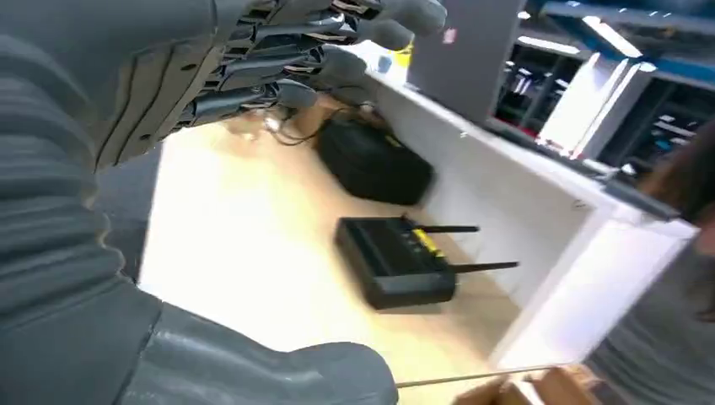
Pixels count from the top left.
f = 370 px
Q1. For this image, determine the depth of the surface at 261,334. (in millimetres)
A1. 362mm

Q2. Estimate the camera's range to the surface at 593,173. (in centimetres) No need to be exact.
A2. 45cm

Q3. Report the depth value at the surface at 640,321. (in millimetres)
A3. 657mm

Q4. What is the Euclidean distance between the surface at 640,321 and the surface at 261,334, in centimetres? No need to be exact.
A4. 68cm

